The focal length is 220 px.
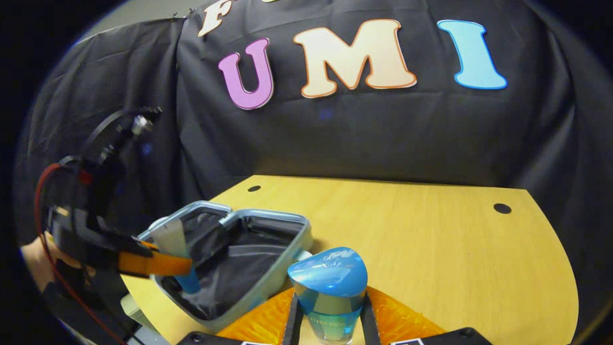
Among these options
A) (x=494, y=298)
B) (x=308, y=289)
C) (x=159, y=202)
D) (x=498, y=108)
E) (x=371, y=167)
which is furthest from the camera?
(x=159, y=202)

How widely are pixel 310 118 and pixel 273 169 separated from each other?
30.3 centimetres

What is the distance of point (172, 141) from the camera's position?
3.125ft

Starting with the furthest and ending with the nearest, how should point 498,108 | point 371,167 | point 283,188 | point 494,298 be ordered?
1. point 283,188
2. point 371,167
3. point 498,108
4. point 494,298

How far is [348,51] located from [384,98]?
21.2cm

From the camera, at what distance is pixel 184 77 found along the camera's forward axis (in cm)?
88.5

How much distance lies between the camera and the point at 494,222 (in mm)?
360

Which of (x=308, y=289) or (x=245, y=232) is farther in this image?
(x=245, y=232)

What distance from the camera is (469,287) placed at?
0.23 m

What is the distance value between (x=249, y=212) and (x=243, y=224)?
0.04 meters

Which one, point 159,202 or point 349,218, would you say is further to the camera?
point 159,202

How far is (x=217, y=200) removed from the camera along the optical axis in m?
0.79

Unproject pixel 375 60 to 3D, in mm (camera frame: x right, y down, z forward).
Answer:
(195, -400, 544)

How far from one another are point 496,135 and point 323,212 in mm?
605

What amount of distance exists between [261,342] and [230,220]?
461mm

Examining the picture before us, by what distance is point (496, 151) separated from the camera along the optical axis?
1.500ft

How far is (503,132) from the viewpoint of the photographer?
1.381 ft

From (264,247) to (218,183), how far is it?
28.25 inches

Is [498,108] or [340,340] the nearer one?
[340,340]

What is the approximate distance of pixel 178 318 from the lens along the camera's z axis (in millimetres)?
267

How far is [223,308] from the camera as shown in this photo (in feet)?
0.92

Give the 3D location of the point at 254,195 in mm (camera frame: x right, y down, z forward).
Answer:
(-195, 91, 771)

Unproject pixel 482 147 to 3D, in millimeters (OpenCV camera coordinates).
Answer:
(531, -109, 478)
